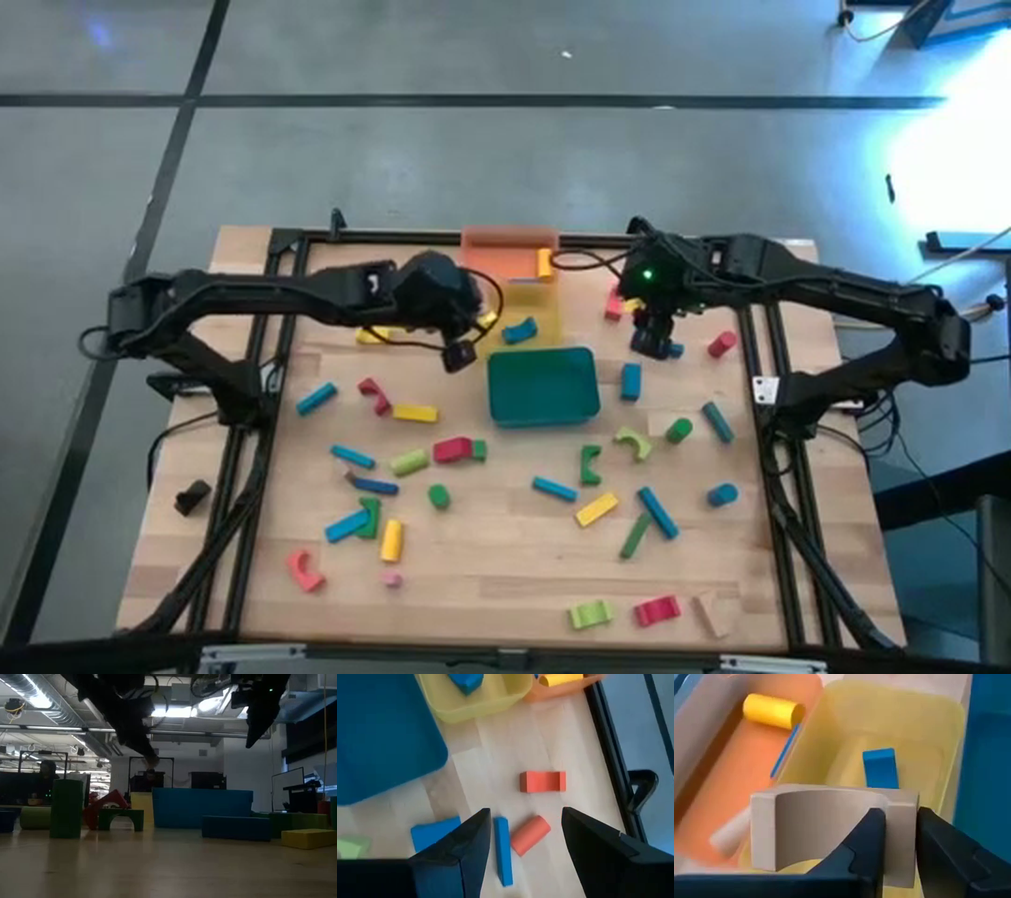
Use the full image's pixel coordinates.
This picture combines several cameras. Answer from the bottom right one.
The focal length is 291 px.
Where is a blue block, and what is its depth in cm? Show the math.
Position in the image: (879, 767)
Opposite edges: (864, 771), (897, 767)
Span in the image = √((897 - 864)² + (771 - 767)²) = 33 px
Physical span ≈ 3.0 cm
Depth = focal length · physical span / span in the image = 291 · 3.0 / 33 = 26.5 cm
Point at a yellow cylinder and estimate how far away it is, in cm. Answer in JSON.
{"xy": [771, 710], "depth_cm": 30.3}
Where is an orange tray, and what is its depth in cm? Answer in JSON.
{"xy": [685, 770], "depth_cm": 28.9}
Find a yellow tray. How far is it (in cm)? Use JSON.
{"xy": [940, 711], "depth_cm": 24.9}
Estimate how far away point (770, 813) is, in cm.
10.0
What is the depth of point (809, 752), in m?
0.255
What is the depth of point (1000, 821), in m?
0.254
